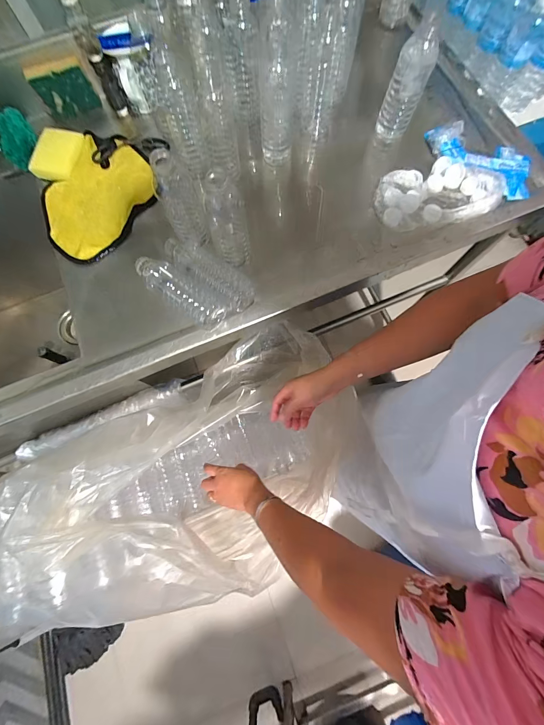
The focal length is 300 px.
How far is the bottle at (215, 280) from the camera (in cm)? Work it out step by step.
Edge pixels: (170, 239), (251, 304)
Actual size ≈ 17.5 cm
Size in the image = sqrt((251 - 170)^2 + (304 - 239)^2) = 104 px
Distance from the camera = focal length * actual size / size in the image = 300 * 17.5 / 104 = 50.5 cm
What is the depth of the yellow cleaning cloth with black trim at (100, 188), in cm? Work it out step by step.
Edge pixels: (34, 150), (169, 150)
Actual size ≈ 25.3 cm
Size in the image = 169 - 34 = 135 px
Distance from the camera = focal length * actual size / size in the image = 300 * 25.3 / 135 = 56.2 cm
